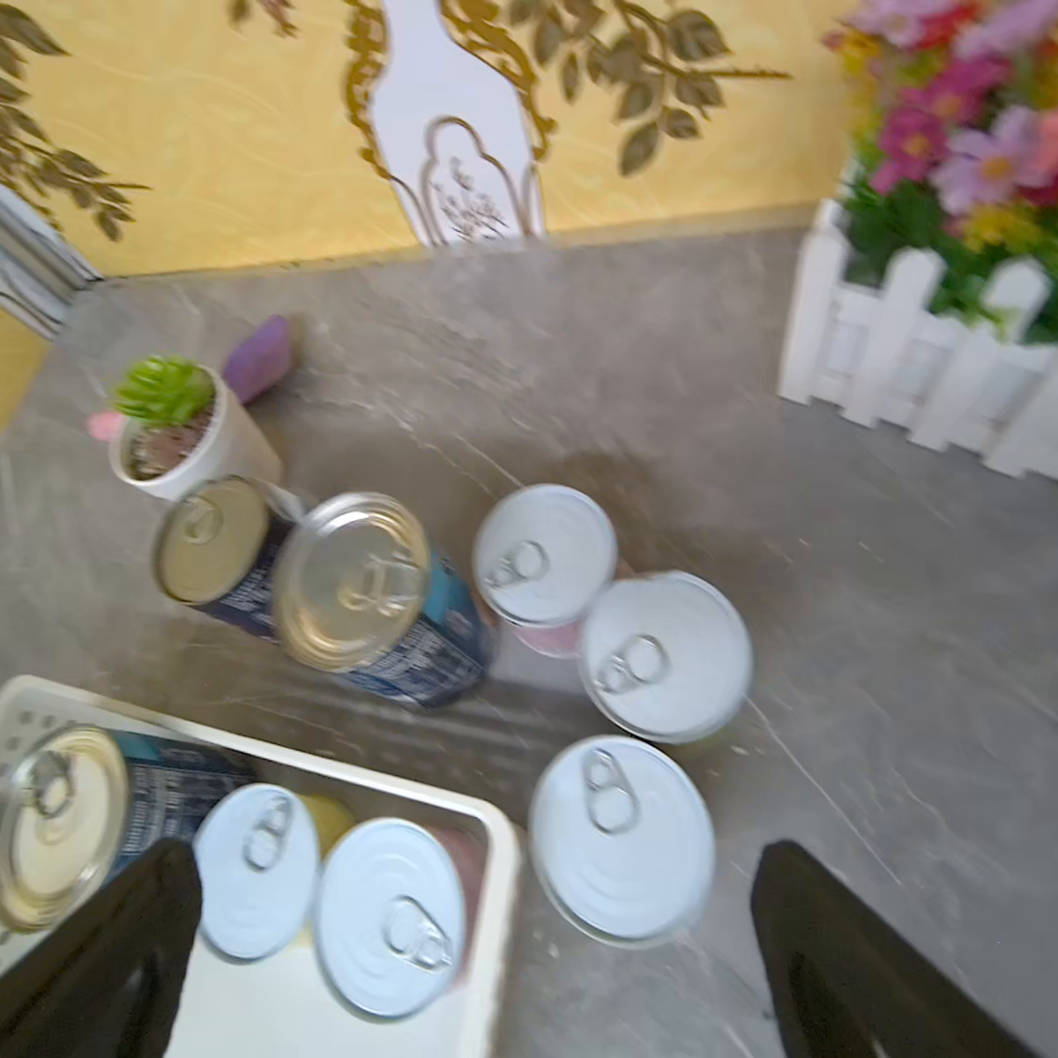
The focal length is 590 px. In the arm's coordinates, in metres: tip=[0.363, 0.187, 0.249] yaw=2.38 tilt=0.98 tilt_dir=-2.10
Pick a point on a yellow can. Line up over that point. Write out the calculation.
Yellow can: at (622, 837)
Where the gripper would land: (603, 867)
Error right in the picture ≈ 0.009 m
Error up in the picture ≈ 0.011 m
Picture right, in the arm's axes = (cos(yaw), sin(yaw)) = (cos(2.38), sin(2.38)) = (-0.724, 0.690)
Picture up, in the arm's axes = (-sin(yaw), cos(yaw)) = (-0.690, -0.724)
Move = error right × picture right + error up × picture up = 0.009 × (-0.724, 0.690) + 0.011 × (-0.690, -0.724) = (-0.014, -0.002) m
New position = tip + move = (0.363, 0.187) + (-0.014, -0.002) = (0.349, 0.185) m
Length of the move = √((-0.014)² + (-0.002)²) = 0.014 m
Lined up already (within 0.02 m)? 0.014 < 0.02, so yes
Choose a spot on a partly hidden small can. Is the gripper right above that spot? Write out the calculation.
Partly hidden small can: at (666, 654)
Where the gripper would land: (603, 867)
Error right in the picture ≈ 0.037 m
Error up in the picture ≈ 0.083 m
Picture right, in the arm's axes = (cos(yaw), sin(yaw)) = (cos(2.38), sin(2.38)) = (-0.724, 0.690)
Picture up, in the arm's axes = (-sin(yaw), cos(yaw)) = (-0.690, -0.724)
Move = error right × picture right + error up × picture up = 0.037 × (-0.724, 0.690) + 0.083 × (-0.690, -0.724) = (-0.084, -0.035) m
New position = tip + move = (0.363, 0.187) + (-0.084, -0.035) = (0.279, 0.152) m
Length of the move = √((-0.084)² + (-0.035)²) = 0.091 m
Lined up (within 0.02 m)? 0.091 ≥ 0.02, so no
